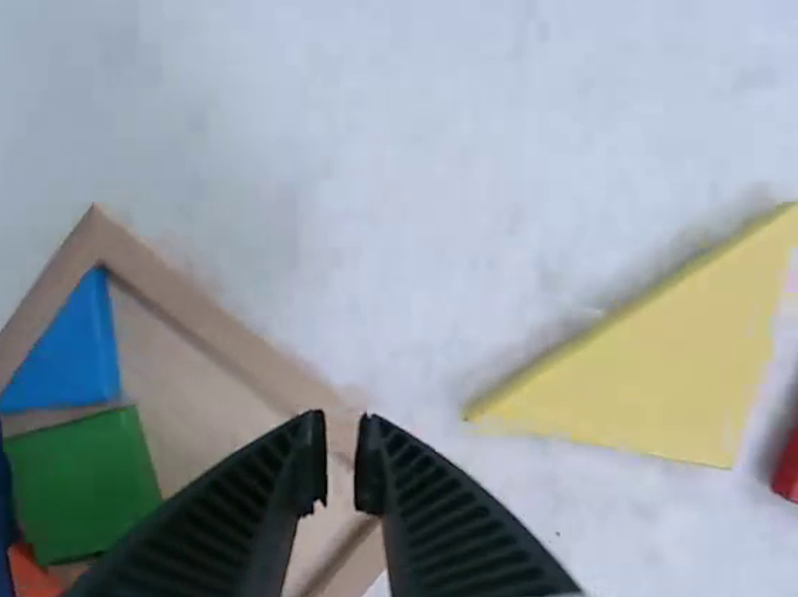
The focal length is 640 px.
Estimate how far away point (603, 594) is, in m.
0.18
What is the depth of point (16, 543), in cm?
18.6
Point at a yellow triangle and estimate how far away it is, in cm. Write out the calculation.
Pixel: (662, 381)
Endpoints: (630, 307), (730, 464)
Apparent span = √((730 - 630)² + (464 - 307)²) = 186 px
Real span ≈ 4.9 cm
Depth = focal length · real span / apparent span = 640 · 4.9 / 186 = 16.9 cm
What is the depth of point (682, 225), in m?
0.17
